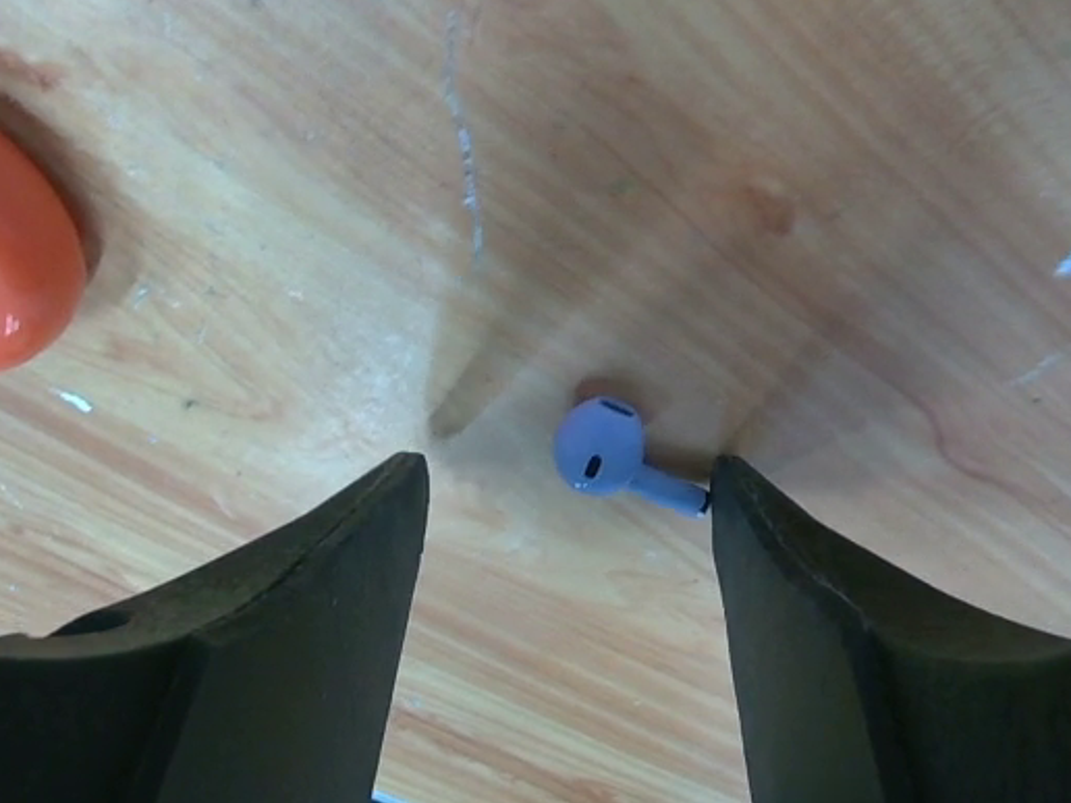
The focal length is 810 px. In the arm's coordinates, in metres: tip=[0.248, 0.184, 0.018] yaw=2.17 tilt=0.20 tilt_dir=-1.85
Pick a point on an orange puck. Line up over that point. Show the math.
Orange puck: at (15, 266)
Spot straight below the gripper: (567, 476)
Offset right in the picture ~ -0.077 m
Offset up in the picture ~ 0.048 m
Picture right, in the arm's axes = (cos(yaw), sin(yaw)) = (cos(2.17), sin(2.17)) = (-0.564, 0.826)
Picture up, in the arm's axes = (-sin(yaw), cos(yaw)) = (-0.826, -0.564)
Move = offset right * picture right + offset up * picture up = -0.077 * (-0.564, 0.826) + 0.048 * (-0.826, -0.564) = (0.004, -0.091) m
Target = tip + move = (0.248, 0.184) + (0.004, -0.091) = (0.252, 0.093) m
Distance to move = sqrt(0.004**2 + (-0.091)**2) = 0.091 m
Lined up to begin with (within 0.02 m)? 0.091 >= 0.02, so no
